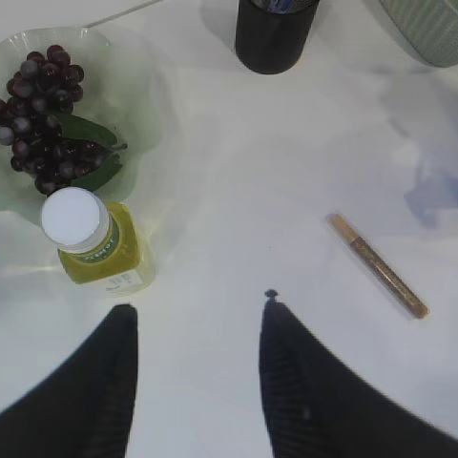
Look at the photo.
Input: How far forward, along the gripper's axis, is the bottle @ (93, 243) from the tips of the jaws in m?
Output: 0.174 m
Input: Looking at the gripper, is the bottle @ (93, 243) off to its left or its right?
Output: Left
